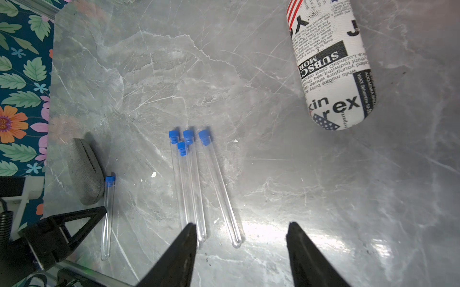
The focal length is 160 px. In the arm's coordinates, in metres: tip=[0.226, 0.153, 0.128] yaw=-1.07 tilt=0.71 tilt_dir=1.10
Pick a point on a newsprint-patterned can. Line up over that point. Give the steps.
Newsprint-patterned can: at (331, 61)
Where the gripper would land: (279, 193)
Error right in the image ≈ 0.059 m
Error up in the image ≈ 0.128 m
Image right, in the arm's axes = (cos(yaw), sin(yaw)) = (cos(-1.07), sin(-1.07)) = (0.480, -0.877)
Image up, in the arm's axes = (-sin(yaw), cos(yaw)) = (0.877, 0.480)
Move = error right × image right + error up × image up = 0.059 × (0.480, -0.877) + 0.128 × (0.877, 0.480) = (0.141, 0.010) m
New position = tip + move = (0.226, 0.153) + (0.141, 0.010) = (0.367, 0.163) m
Length of the move = √(0.141² + 0.010²) = 0.141 m
Already lined up (within 0.02 m)? 0.141 ≥ 0.02, so no
